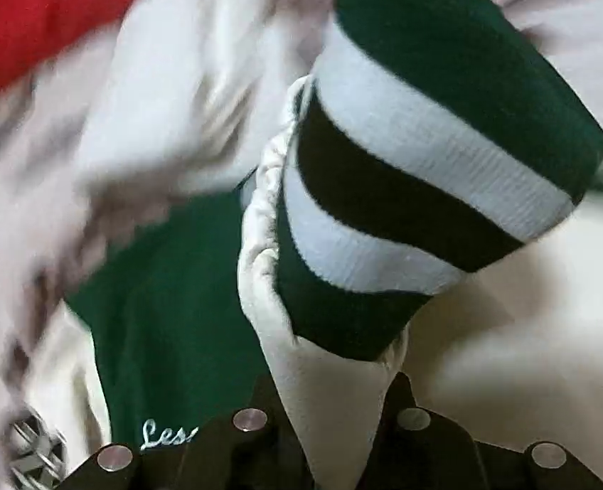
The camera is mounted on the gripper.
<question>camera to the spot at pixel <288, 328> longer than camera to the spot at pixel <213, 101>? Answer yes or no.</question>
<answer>no</answer>
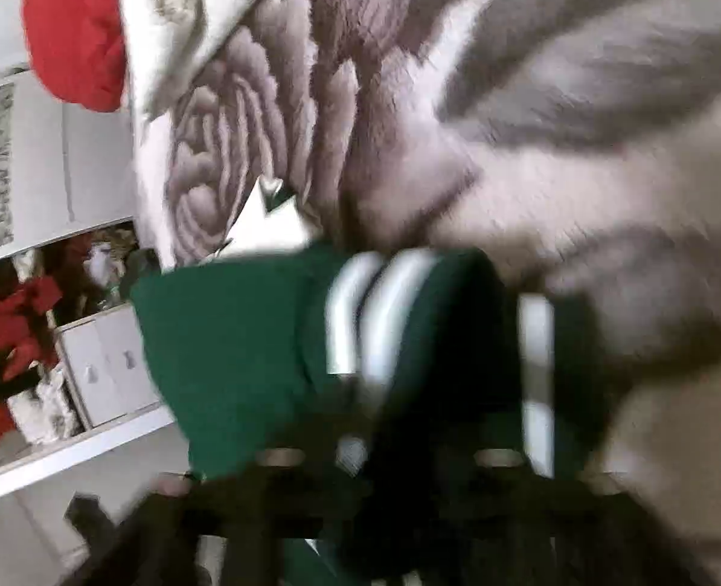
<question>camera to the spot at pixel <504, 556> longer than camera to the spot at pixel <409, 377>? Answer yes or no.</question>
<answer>no</answer>
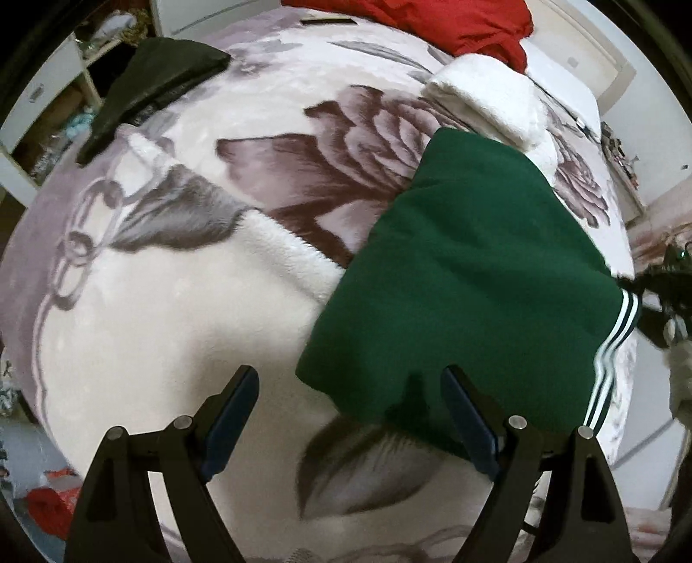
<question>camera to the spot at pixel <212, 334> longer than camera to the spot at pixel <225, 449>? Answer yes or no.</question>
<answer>yes</answer>
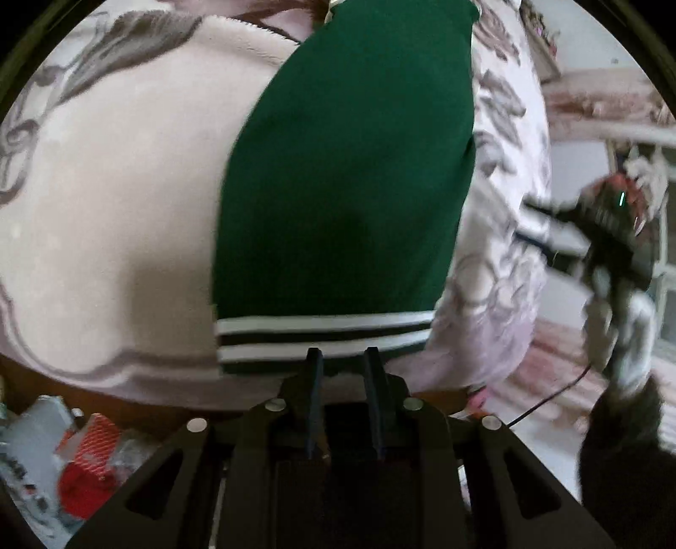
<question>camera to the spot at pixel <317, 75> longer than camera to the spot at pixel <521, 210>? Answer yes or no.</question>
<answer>no</answer>
